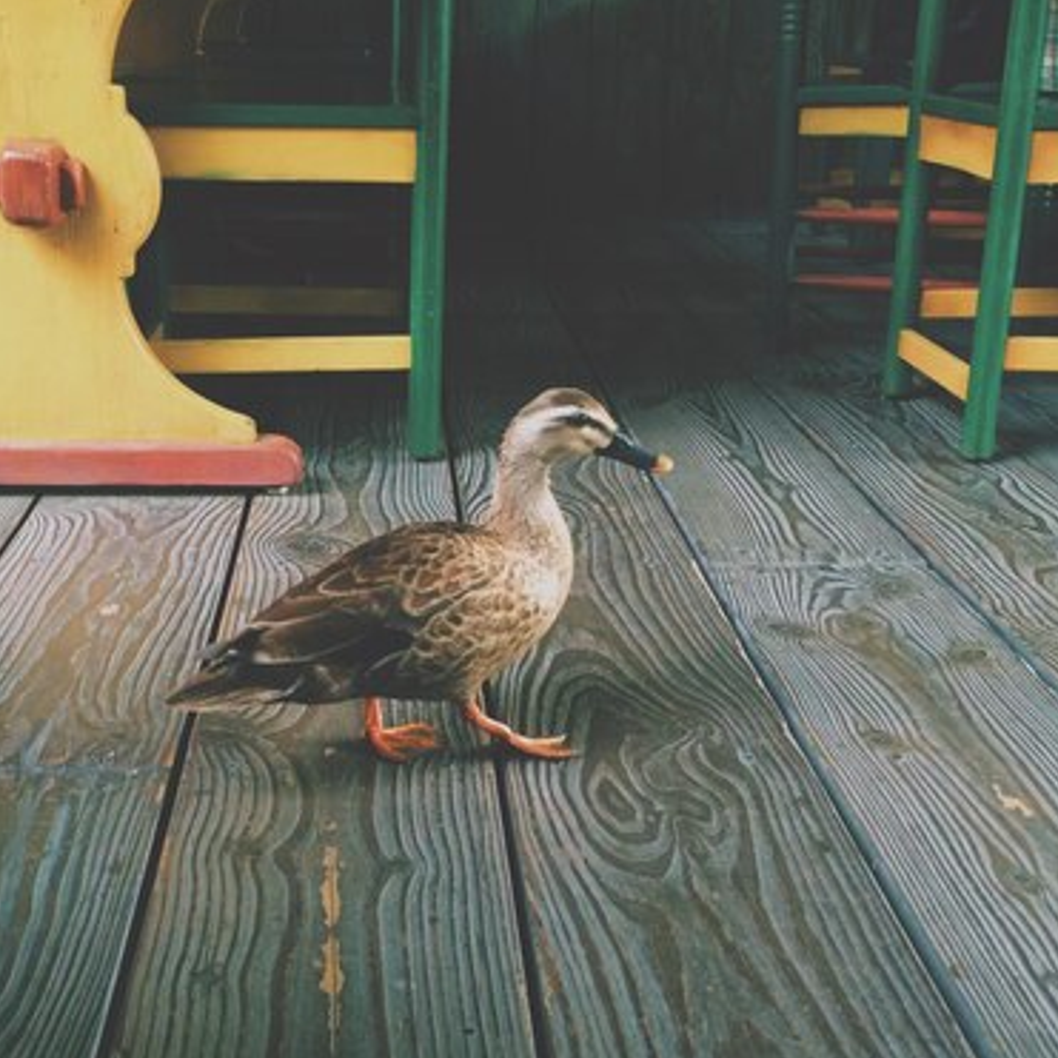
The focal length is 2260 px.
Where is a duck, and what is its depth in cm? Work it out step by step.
Location: (432, 600)
Opposite edges: (186, 708), (643, 446)
Apparent size = sqrt((643 - 186)**2 + (708 - 446)**2) = 527 px
Real size ~ 43.7 cm
Distance = focal length * real size / apparent size = 2260 * 43.7 / 527 = 187.4 cm
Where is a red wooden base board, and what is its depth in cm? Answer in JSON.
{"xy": [55, 460], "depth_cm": 249.3}
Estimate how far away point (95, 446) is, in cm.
250.1
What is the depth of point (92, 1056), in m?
1.581
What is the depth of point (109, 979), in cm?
164.7
